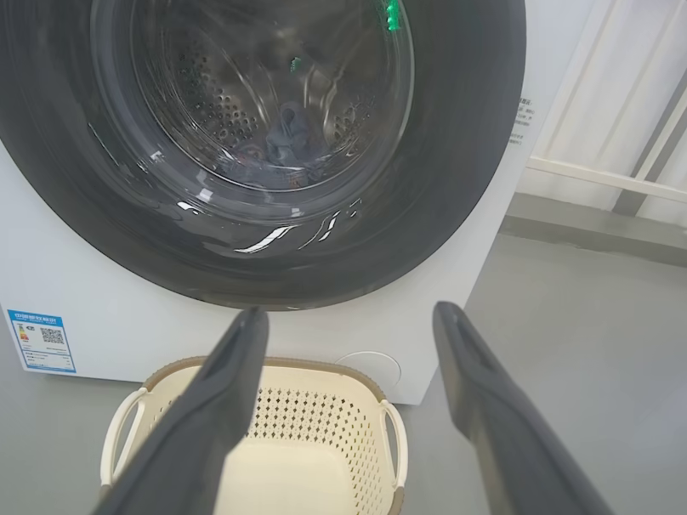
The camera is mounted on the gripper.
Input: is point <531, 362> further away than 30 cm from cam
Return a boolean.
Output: true
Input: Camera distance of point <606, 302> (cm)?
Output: 107.0 cm
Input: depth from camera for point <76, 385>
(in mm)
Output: 591 mm
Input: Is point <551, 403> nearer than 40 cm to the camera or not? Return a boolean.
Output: false
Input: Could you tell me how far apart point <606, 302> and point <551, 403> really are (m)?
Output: 0.495 m
